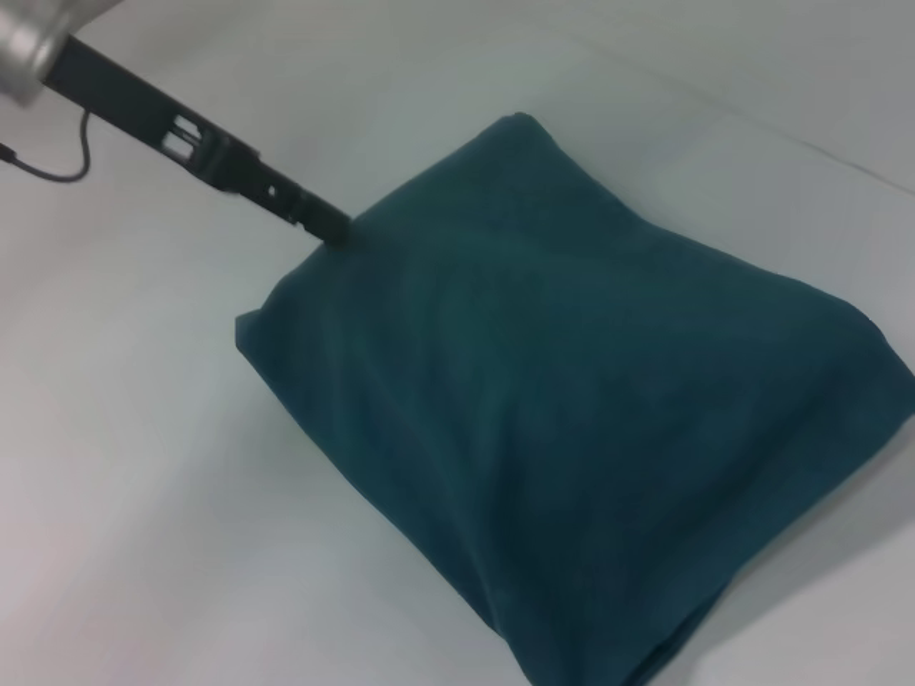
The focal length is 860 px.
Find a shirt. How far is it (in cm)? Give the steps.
Position in the image: (572, 416)
Edges: (404, 534), (717, 251)
Size in pixels = √((717 − 404)² + (534 − 251)²) = 422 px
Real size ≈ 21.8 cm
Depth = focal length × real size ÷ size in pixels = 860 × 21.8 ÷ 422 = 44.4 cm
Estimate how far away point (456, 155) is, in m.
0.552
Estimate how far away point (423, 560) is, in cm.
40.5
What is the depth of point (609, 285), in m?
0.453
